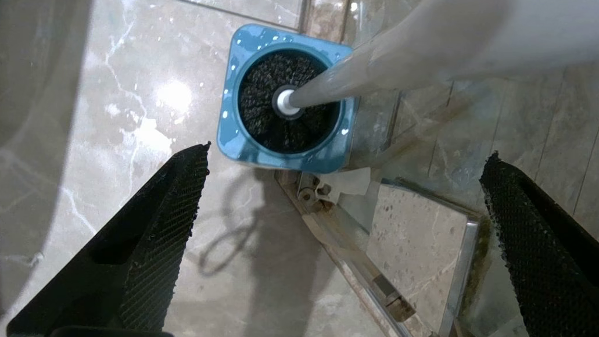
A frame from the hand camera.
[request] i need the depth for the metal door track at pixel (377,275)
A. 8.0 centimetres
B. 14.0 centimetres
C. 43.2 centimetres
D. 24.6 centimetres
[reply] D.
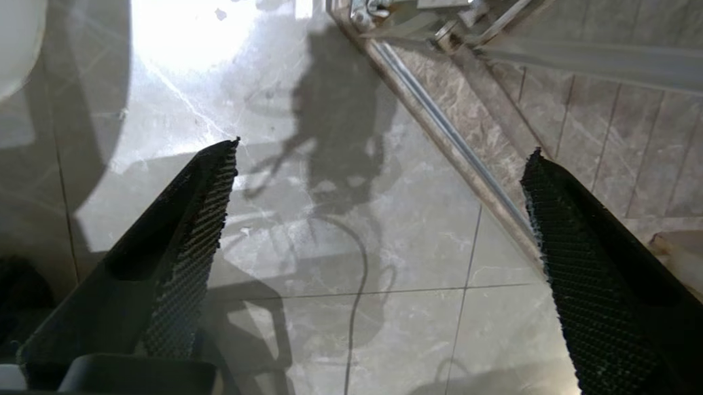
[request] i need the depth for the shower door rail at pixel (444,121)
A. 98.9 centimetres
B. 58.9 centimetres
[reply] B.
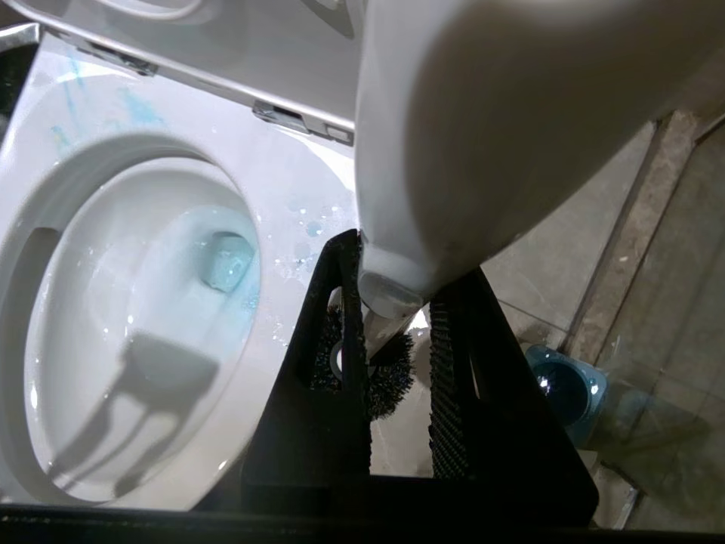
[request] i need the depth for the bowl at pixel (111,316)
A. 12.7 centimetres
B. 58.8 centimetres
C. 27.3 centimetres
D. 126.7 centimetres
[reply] B.
